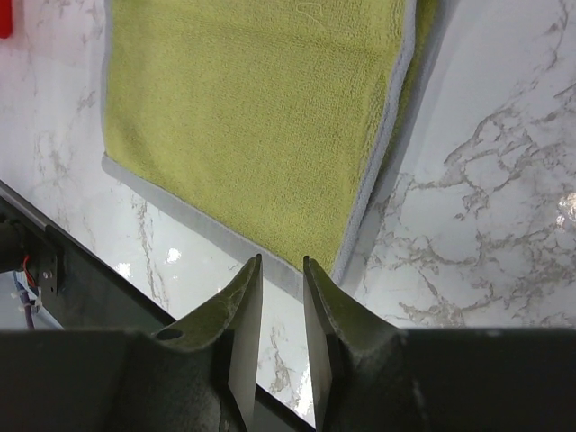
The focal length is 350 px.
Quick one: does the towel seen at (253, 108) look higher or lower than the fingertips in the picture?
The towel seen at (253, 108) is higher in the picture.
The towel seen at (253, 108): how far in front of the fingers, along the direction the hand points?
The towel seen at (253, 108) is 11.3 cm ahead.
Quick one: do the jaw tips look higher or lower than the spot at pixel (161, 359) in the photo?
In the photo, the jaw tips appear higher than the spot at pixel (161, 359).
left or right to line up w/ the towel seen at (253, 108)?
Left!
